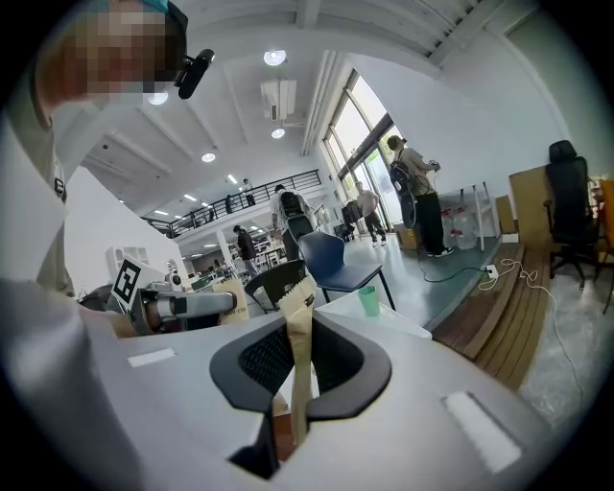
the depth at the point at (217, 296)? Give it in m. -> 0.16
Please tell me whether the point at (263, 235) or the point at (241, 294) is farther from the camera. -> point at (263, 235)
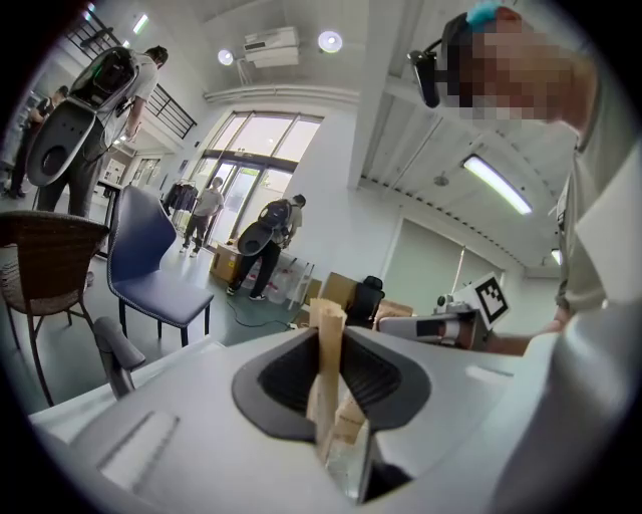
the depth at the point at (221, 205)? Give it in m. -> 2.48
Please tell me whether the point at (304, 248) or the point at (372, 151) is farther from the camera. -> point at (304, 248)
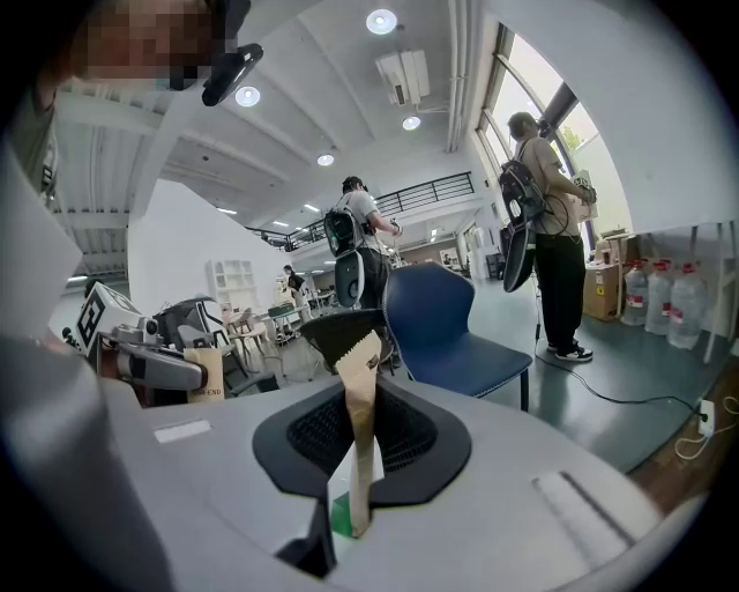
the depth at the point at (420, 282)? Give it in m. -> 0.81
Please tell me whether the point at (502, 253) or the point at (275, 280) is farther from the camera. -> point at (275, 280)
